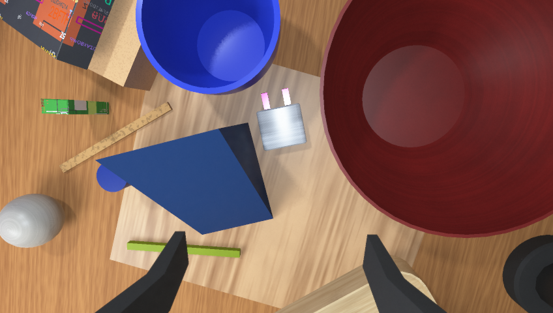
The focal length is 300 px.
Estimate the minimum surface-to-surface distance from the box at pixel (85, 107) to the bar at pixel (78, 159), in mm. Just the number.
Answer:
21
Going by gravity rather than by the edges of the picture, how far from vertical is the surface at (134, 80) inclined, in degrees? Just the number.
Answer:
0
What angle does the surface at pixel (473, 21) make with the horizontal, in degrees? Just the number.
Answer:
58
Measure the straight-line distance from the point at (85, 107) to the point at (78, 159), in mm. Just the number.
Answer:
75
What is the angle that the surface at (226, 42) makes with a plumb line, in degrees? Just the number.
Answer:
90
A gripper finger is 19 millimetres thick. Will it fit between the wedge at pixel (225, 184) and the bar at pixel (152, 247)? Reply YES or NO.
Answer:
NO
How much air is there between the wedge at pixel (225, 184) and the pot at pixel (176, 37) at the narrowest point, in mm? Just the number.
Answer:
26
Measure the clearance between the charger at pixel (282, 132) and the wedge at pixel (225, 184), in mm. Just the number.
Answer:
10
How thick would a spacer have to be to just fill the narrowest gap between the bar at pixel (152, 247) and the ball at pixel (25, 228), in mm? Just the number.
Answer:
69
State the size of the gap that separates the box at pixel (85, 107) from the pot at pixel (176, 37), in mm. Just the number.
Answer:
94
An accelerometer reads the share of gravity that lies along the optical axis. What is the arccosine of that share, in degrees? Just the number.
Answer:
8
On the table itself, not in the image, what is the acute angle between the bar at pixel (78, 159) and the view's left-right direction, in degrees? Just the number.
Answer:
29
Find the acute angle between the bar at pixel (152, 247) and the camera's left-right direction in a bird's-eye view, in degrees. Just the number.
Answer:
3
